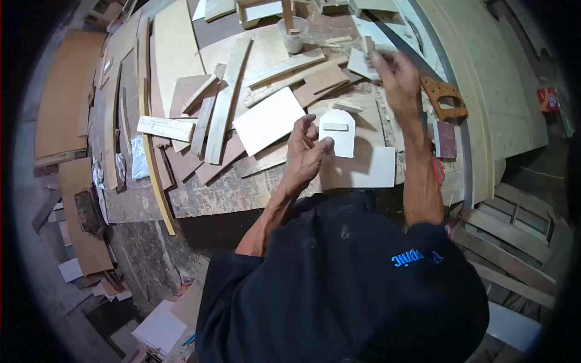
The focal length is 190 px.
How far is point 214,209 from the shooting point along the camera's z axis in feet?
1.59

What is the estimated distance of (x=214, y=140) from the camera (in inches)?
16.82

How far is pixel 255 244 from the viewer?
0.34 meters

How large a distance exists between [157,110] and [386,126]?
2.168 ft

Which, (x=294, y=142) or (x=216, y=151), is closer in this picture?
(x=294, y=142)

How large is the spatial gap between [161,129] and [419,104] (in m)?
0.60

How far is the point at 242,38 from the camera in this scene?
40.1 cm

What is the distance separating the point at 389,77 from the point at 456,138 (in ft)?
1.40

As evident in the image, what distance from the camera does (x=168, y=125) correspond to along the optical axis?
0.41 meters

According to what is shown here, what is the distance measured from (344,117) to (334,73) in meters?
0.15

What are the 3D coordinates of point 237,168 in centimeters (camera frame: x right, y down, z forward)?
(-15.1, -2.9, 45.4)

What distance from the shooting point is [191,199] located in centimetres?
48.8

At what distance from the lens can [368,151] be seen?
417 mm

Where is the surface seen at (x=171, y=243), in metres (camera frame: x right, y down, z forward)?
(-1.364, 0.682, 1.592)

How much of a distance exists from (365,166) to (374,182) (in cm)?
4.6

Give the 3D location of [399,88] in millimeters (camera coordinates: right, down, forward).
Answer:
(141, -125, 204)

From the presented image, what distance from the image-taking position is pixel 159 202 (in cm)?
47.1

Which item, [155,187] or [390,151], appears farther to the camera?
[155,187]

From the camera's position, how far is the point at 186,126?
413 mm

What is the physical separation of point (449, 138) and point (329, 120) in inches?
14.52
